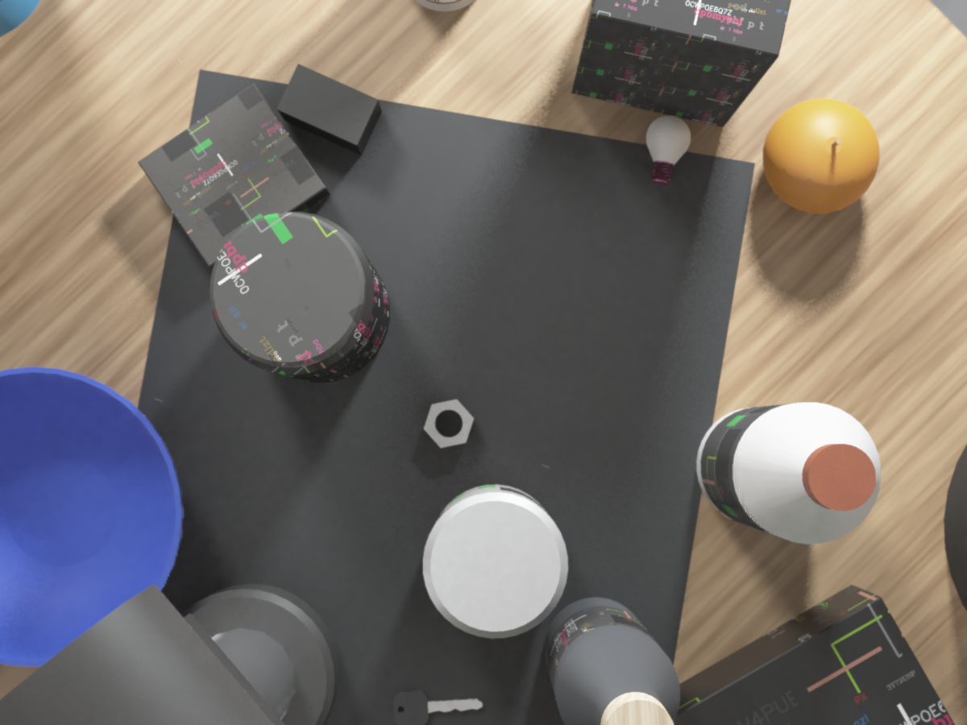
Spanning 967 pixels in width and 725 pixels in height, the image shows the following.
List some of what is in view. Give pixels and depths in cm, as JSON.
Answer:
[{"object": "block", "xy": [329, 109], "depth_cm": 79.4}, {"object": "bottle", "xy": [790, 470], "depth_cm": 64.3}]

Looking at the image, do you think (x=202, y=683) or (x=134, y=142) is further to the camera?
(x=134, y=142)

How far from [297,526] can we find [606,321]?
218 millimetres

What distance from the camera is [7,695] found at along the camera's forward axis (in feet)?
1.006

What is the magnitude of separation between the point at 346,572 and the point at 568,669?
0.191 metres

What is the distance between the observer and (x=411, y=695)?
2.638 ft

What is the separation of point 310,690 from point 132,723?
18.56 inches

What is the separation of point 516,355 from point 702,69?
0.201 meters

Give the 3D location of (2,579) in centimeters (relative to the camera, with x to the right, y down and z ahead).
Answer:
(-27.8, 12.6, 80.1)

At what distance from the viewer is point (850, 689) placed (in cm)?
74.7

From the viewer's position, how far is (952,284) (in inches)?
32.27

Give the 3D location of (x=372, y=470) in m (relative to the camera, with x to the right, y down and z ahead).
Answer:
(-0.065, 0.063, 0.814)

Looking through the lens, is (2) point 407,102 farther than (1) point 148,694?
Yes

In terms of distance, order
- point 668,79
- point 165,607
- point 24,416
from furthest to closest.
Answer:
1. point 24,416
2. point 668,79
3. point 165,607

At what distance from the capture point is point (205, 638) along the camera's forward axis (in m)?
0.623

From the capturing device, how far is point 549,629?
2.639ft

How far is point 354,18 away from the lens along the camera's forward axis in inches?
32.60

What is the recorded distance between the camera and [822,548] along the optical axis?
81.2 centimetres
